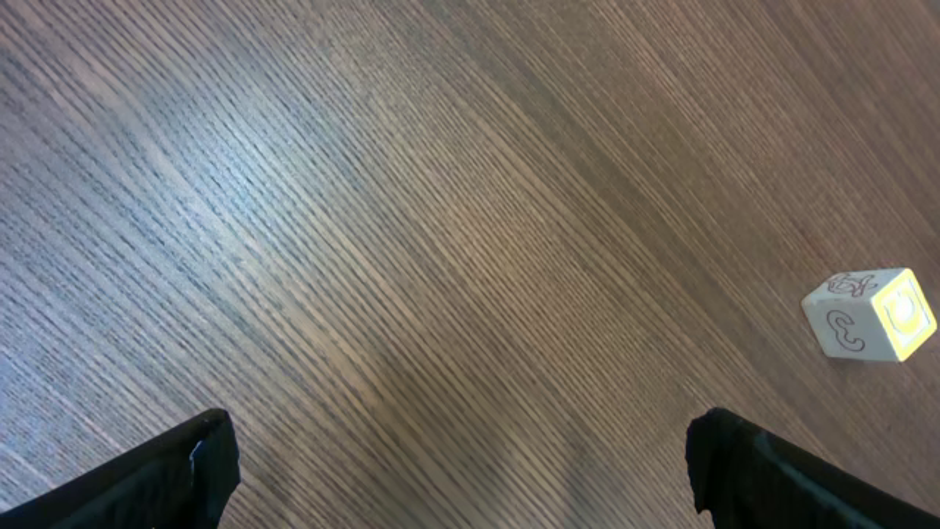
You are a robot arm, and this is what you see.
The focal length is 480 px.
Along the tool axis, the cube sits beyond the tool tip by 9 centimeters.
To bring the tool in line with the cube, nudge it right.
